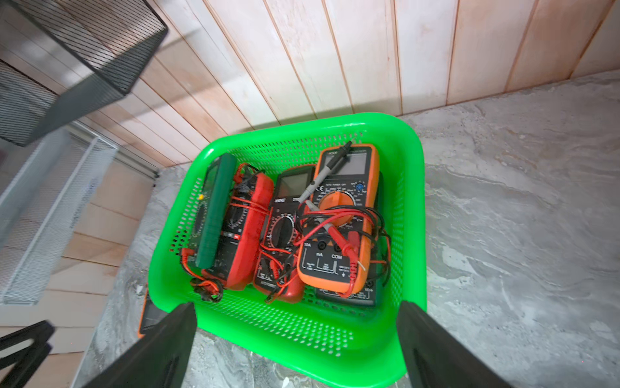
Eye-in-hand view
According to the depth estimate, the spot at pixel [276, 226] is 33.3cm from the camera.
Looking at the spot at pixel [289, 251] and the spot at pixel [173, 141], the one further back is the spot at pixel [173, 141].
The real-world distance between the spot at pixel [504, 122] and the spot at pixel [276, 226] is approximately 34.4cm.
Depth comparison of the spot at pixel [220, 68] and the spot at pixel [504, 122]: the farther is the spot at pixel [220, 68].
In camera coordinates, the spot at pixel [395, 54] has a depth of 31.6cm.
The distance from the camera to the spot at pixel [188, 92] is 42.2cm.
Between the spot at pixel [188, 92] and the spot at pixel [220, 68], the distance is 10.0cm.
